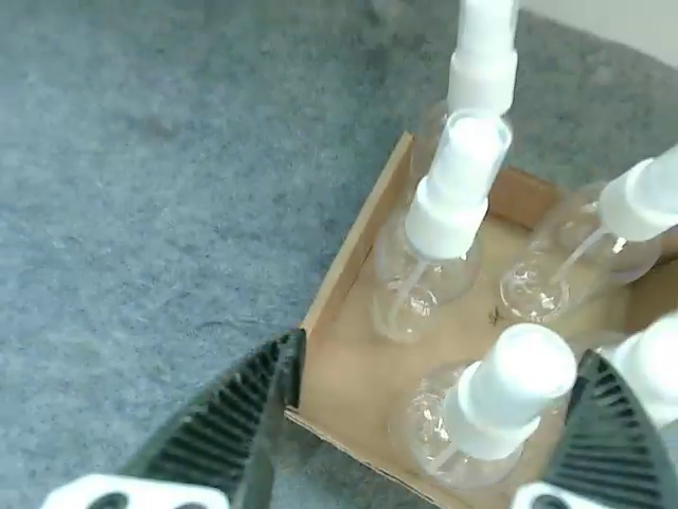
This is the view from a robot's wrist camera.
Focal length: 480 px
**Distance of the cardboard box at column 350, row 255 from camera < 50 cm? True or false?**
true

